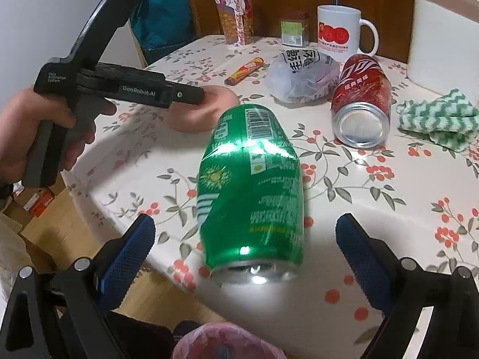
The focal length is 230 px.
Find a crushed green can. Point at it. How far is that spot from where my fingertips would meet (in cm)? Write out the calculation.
Where the fingertips would meet: at (245, 216), depth ≈ 12.9 cm
Crushed green can: at (249, 187), depth ≈ 15.1 cm
Forward = object depth - fingertip depth = 15.1 - 12.9 = 2.2 cm
Right of the fingertips ≈ 0.3 cm
Down from the fingertips ≈ -1.4 cm
Distance = sqrt(forward^2 + right^2 + down^2) = sqrt(2.2^2 + 0.3^2 + (-1.4)^2) = 2.6 cm
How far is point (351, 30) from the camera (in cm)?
32.4
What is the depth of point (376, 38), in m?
0.319
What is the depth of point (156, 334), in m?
0.447
